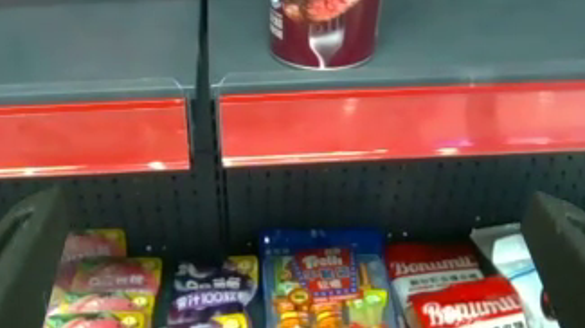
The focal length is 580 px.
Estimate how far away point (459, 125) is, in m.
0.33
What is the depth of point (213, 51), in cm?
35.7
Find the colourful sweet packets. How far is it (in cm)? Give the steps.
Pixel: (337, 309)
Edge pixels: (265, 309), (395, 309)
Apparent size = 395 - 265 = 130 px
Actual size ≈ 15.4 cm
Distance = focal length × actual size / apparent size = 580 × 15.4 / 130 = 68.7 cm
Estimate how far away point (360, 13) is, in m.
0.32
